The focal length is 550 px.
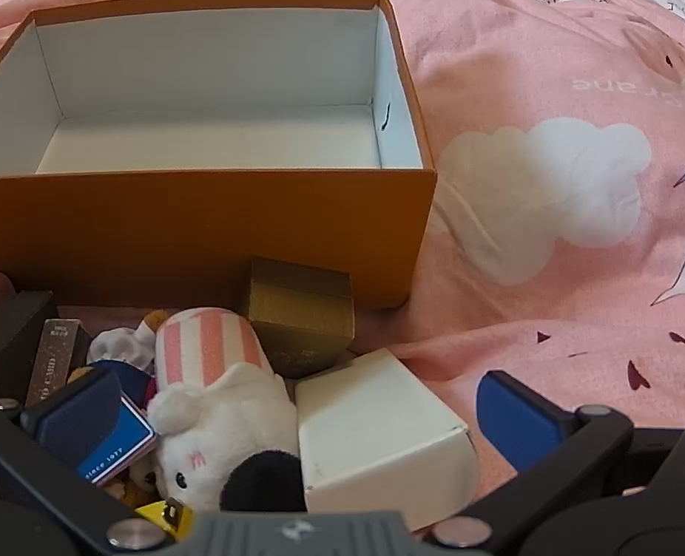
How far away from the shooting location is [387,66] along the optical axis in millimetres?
394

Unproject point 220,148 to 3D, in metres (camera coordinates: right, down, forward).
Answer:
(-0.104, -0.111, 0.458)

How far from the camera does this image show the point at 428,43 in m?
0.467

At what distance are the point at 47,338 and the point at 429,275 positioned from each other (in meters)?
0.240

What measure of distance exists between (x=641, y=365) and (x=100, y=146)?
44.6cm

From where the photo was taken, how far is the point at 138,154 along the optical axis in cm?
44.8

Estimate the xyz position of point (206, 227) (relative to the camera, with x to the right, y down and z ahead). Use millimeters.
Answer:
(-78, -29, 309)

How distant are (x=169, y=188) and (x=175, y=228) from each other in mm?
31

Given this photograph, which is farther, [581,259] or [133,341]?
[581,259]

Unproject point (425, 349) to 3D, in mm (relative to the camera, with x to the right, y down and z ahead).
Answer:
(52, 44, 341)

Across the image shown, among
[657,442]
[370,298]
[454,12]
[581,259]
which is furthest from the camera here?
[454,12]

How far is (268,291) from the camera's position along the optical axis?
306 mm

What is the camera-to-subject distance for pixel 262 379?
25.2 centimetres

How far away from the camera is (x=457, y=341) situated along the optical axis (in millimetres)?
336

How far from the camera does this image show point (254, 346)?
0.272 meters

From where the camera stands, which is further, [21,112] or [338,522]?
[21,112]

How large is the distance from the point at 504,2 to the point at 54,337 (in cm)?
49.9

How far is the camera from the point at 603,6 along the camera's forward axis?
601mm

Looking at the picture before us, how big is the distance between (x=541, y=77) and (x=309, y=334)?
0.863ft

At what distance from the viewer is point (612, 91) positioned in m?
0.349

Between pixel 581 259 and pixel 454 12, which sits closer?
pixel 581 259

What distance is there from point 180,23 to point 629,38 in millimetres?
434

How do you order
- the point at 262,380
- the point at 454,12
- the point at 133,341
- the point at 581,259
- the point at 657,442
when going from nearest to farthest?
the point at 657,442
the point at 262,380
the point at 133,341
the point at 581,259
the point at 454,12
